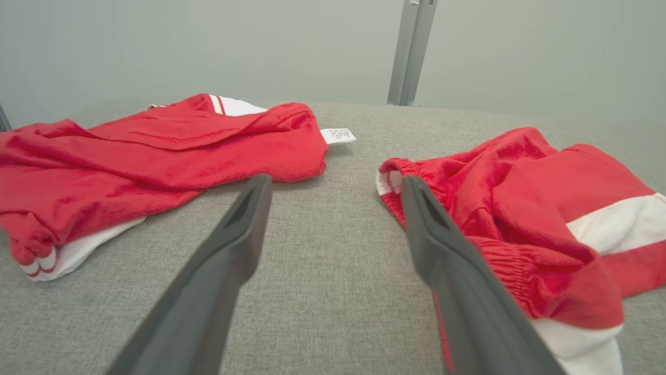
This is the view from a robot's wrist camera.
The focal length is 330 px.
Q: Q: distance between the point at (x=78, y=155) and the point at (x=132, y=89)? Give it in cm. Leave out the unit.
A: 61.7
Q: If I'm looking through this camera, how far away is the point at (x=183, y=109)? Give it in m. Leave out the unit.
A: 0.347
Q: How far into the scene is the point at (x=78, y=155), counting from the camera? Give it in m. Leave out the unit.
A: 0.231
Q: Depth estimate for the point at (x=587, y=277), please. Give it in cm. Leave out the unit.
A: 13.5
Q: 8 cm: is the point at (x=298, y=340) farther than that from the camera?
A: Yes
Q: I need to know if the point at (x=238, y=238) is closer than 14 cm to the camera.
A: Yes
